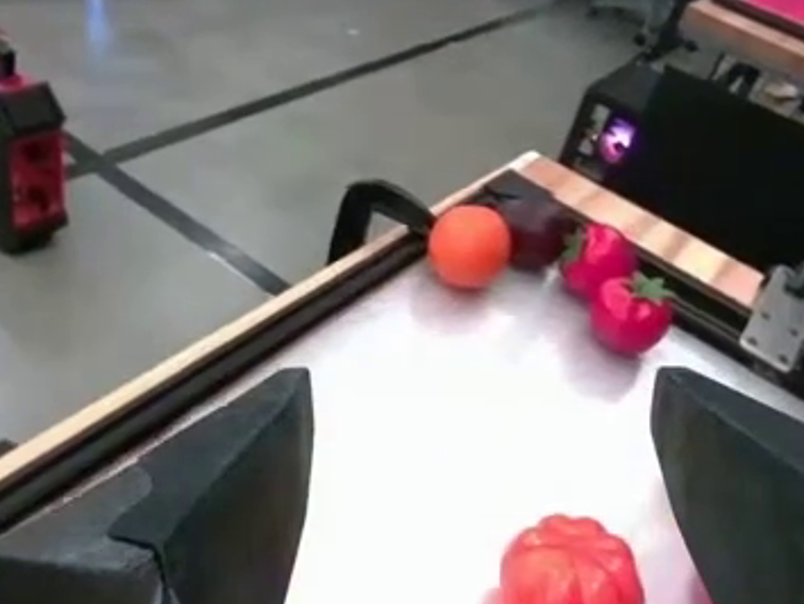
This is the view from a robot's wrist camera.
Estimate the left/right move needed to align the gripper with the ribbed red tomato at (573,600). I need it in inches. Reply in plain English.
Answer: Something like 2.8 in right.
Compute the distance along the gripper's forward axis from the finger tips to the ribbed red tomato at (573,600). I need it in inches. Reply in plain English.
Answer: Around 8.1 in to go.
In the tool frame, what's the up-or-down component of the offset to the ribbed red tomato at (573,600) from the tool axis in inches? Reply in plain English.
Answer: Target offset 9.2 in down.
